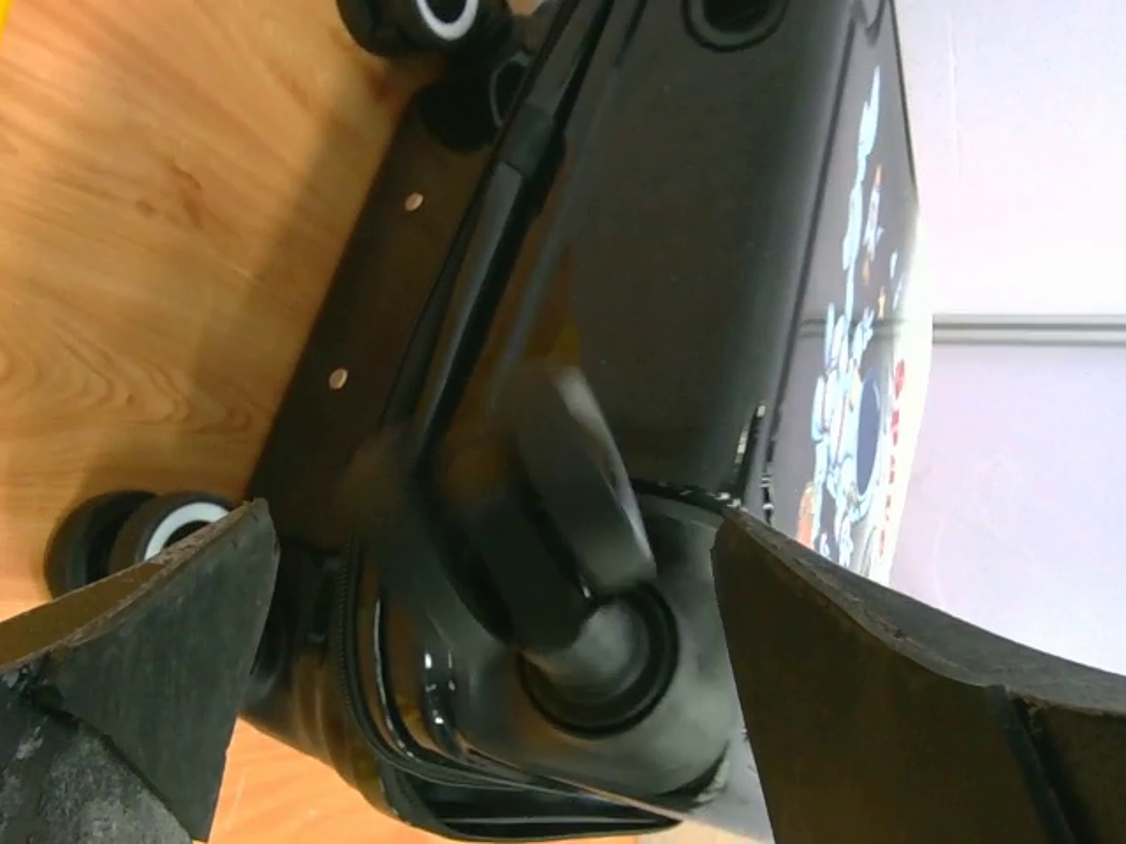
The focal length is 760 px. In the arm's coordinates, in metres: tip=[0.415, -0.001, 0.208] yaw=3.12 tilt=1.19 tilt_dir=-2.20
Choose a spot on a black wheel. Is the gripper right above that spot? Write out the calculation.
Black wheel: at (173, 514)
Going straight down, the gripper lands at: (29, 464)
Gap right in the image ≈ 0.024 m
Gap up in the image ≈ -0.015 m
Image right, in the arm's axes = (cos(yaw), sin(yaw)) = (cos(3.12), sin(3.12)) = (-1.000, 0.022)
Image up, in the arm's axes = (-sin(yaw), cos(yaw)) = (-0.022, -1.000)
Move = gap right × image right + gap up × image up = 0.024 × (-1.000, 0.022) + (-0.015) × (-0.022, -1.000) = (-0.024, 0.016) m
Target = tip + move = (0.415, -0.001) + (-0.024, 0.016) = (0.391, 0.015) m
Distance to move = √((-0.024)² + 0.016²) = 0.029 m
Lined up (within 0.02 m)? 0.029 ≥ 0.02, so no
